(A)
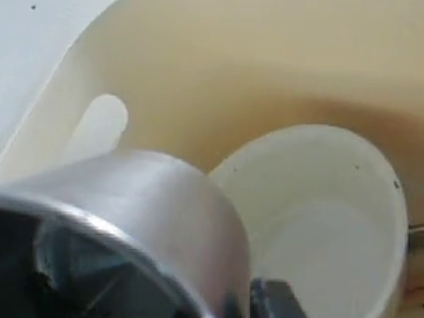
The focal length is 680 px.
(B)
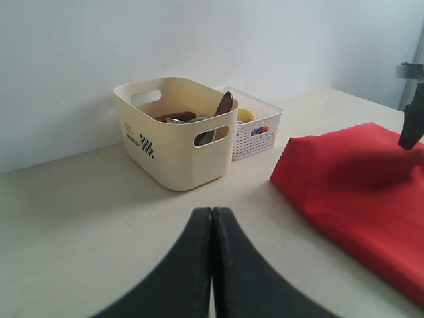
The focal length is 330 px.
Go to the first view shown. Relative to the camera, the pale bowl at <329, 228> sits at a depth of 0.327 m.
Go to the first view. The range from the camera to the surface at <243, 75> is 0.345 m.
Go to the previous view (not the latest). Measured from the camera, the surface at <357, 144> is 0.309 m away.
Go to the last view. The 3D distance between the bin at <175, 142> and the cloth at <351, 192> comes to 0.312 m.
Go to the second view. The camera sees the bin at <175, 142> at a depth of 0.538 m.
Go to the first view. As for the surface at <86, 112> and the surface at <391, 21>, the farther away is the surface at <86, 112>.
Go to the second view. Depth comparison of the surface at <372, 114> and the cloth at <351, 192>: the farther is the surface at <372, 114>.
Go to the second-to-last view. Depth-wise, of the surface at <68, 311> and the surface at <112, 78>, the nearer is the surface at <68, 311>.
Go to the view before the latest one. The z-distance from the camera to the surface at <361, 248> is 0.312 m.
